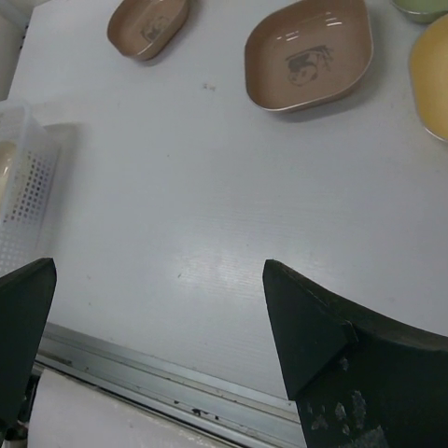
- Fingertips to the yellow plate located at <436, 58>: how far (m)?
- roughly 0.392 m
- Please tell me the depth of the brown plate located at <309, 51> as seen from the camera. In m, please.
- roughly 0.455 m
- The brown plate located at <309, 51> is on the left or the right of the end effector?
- right
